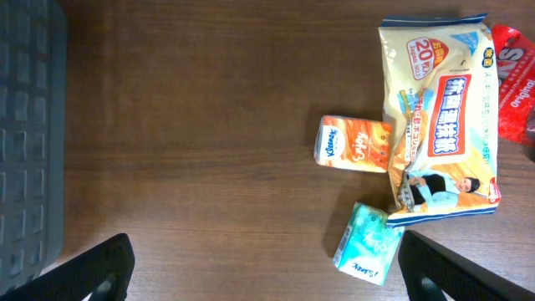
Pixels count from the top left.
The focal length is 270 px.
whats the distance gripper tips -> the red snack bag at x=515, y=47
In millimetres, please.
361 millimetres

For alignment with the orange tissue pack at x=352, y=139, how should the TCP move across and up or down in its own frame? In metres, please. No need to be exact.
right by 0.09 metres, down by 0.04 metres

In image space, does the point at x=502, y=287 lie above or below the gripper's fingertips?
below

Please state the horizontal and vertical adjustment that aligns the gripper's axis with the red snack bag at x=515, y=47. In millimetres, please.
right by 267 millimetres, up by 45 millimetres

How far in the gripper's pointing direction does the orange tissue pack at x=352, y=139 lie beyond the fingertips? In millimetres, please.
195 millimetres

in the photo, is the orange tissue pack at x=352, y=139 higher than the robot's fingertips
yes

